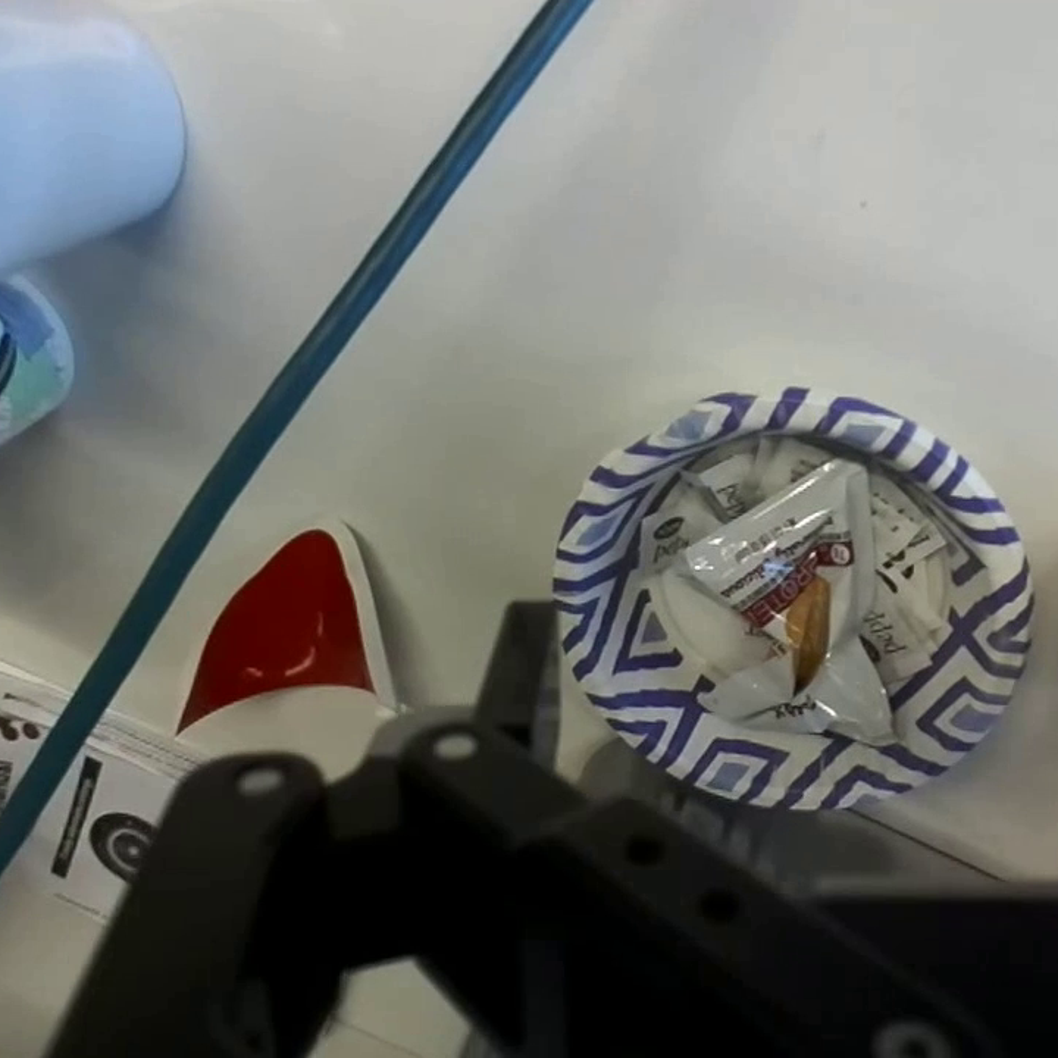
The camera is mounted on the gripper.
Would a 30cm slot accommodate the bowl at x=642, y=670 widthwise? yes
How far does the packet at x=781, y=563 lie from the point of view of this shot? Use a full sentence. The camera is separated from the packet at x=781, y=563 by 34.2cm.
